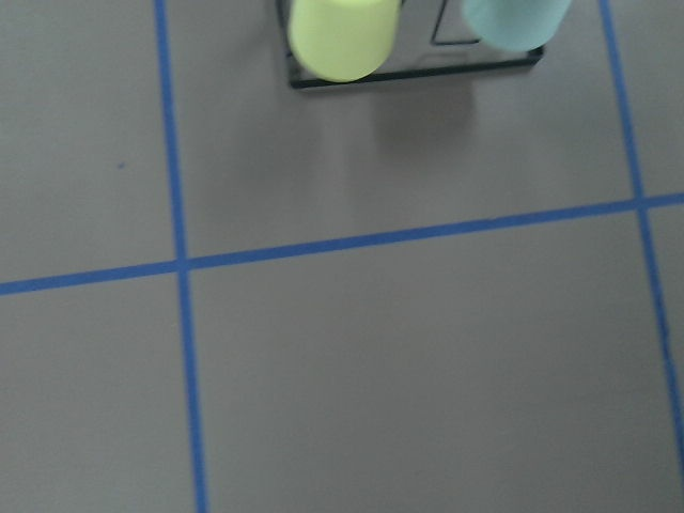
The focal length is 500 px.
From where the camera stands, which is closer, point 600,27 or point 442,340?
point 442,340

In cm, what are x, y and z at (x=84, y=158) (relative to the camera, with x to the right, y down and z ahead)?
(-22.1, -8.6, 42.6)

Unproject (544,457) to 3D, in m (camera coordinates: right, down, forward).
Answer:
(0.170, 0.168, 0.416)

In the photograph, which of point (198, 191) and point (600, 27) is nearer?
point (198, 191)

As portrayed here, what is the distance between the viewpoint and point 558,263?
43.3cm

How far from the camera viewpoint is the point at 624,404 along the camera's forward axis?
42.3 cm

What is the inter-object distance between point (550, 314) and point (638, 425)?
11.9cm

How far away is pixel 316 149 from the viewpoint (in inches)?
17.09

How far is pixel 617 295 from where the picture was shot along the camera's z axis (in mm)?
432

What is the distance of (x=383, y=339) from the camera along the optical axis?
1.381 feet

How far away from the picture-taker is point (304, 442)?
410 millimetres

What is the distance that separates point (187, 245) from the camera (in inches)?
16.62

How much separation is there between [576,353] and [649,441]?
97mm

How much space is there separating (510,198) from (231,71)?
270mm

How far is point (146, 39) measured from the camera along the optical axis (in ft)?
1.435

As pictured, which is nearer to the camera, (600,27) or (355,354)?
(355,354)

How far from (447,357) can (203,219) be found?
0.239 meters

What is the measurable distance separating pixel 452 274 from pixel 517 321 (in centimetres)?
6.9

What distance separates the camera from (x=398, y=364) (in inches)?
16.51

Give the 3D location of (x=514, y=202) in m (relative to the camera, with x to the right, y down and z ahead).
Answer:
(0.152, -0.049, 0.436)

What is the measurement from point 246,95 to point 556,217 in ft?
0.960
